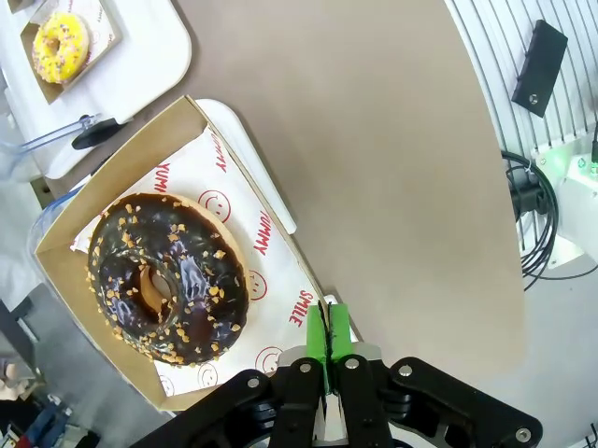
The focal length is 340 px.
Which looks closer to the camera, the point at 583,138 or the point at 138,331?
the point at 138,331

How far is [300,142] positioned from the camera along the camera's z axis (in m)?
0.357

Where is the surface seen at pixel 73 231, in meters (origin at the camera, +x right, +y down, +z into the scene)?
(-0.129, 0.002, 0.164)

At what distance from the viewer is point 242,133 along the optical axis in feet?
1.101

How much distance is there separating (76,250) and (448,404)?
0.201 meters

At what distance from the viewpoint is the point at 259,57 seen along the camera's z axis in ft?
1.054

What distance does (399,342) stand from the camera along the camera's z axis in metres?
0.466

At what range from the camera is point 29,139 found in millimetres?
381

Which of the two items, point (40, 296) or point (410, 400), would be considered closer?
point (410, 400)

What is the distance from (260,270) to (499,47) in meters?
0.491

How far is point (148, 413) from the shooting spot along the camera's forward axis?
236.6 centimetres

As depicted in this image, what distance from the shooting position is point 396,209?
14.87 inches

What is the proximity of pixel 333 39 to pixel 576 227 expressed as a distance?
1.503 feet

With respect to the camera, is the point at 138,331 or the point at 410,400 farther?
the point at 138,331

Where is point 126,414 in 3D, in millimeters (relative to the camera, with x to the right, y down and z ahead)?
(-1578, 1708, 2495)

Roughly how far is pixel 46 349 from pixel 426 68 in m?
3.343

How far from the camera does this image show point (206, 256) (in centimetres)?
13.5

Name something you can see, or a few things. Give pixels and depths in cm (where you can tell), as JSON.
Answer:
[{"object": "cardboard tray", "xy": [121, 160], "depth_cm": 14.1}, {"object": "chocolate donut", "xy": [167, 280]}]
